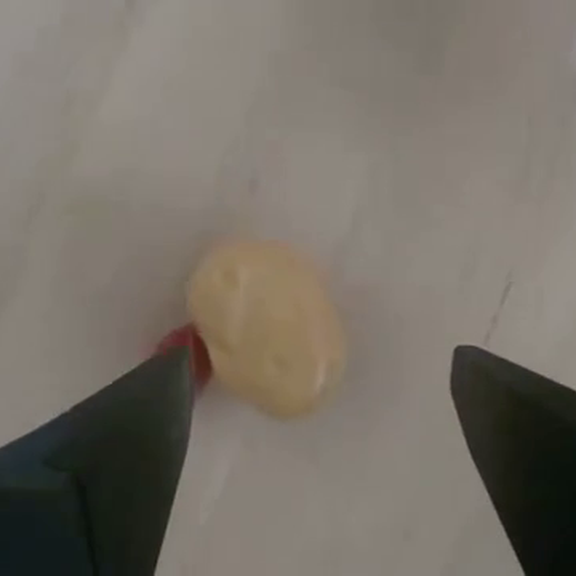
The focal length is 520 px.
the tan potato length	57 mm
required jaw opening for the tan potato	40 mm
distance camera to the tan potato	149 mm
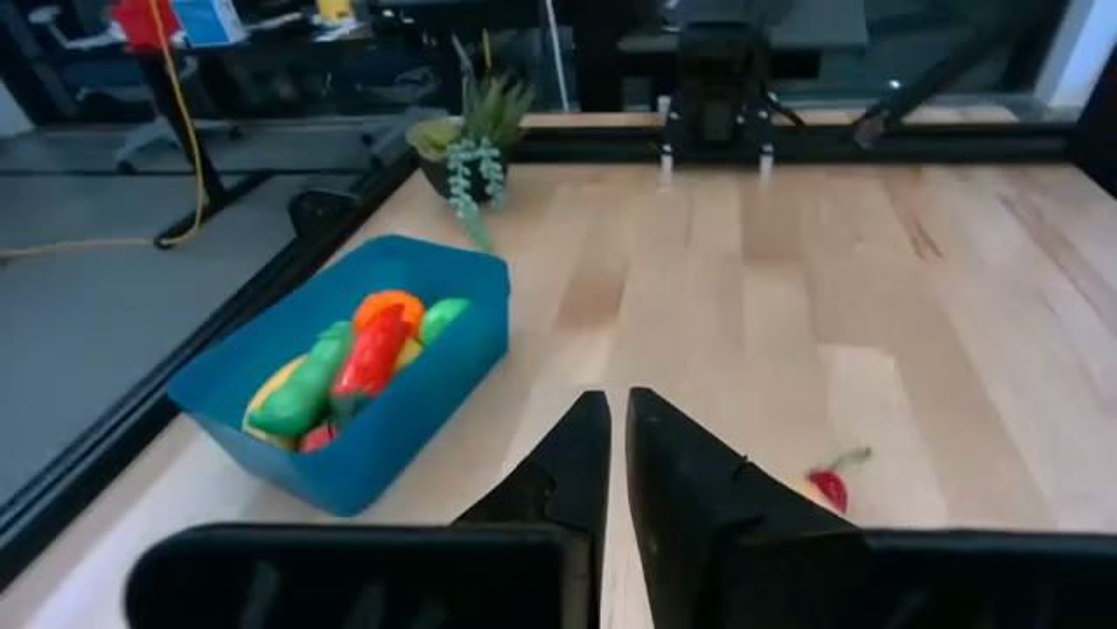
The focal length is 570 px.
required jaw opening for the red pepper @ [370, 364]	24 mm
distance camera to the green ball	375 mm
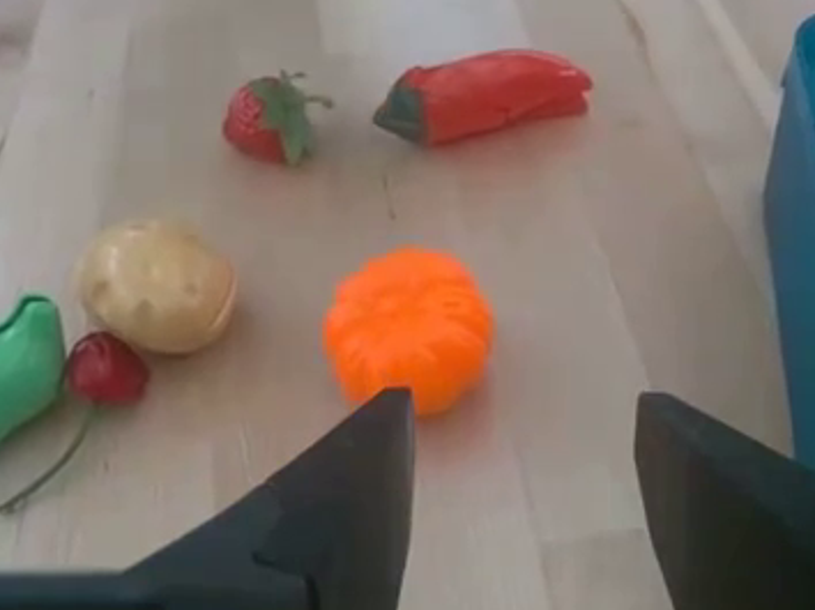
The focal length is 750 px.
distance camera to the tan potato	232 mm
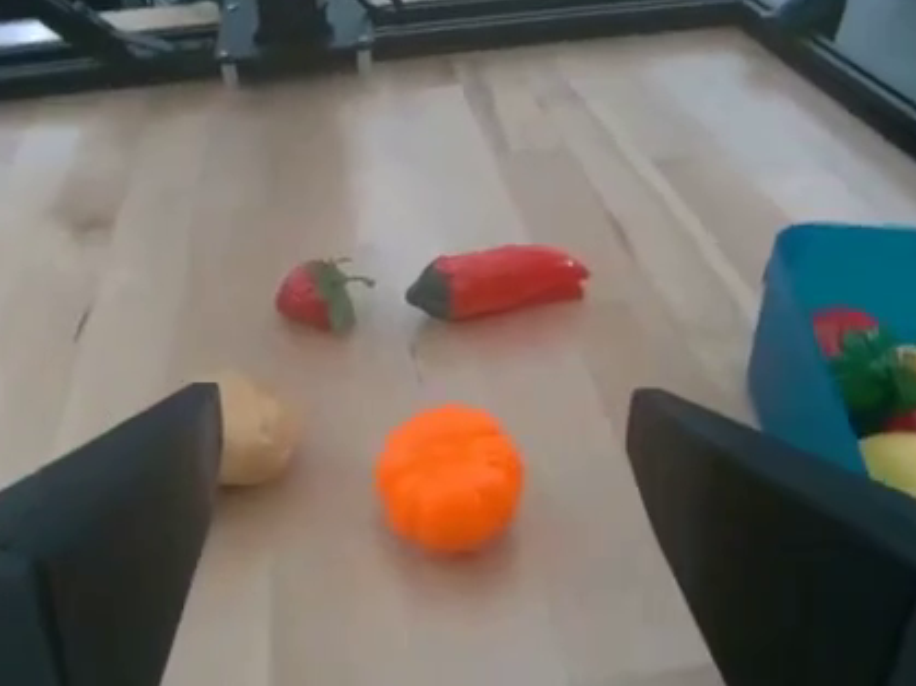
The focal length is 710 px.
distance camera to the orange pumpkin	238 mm
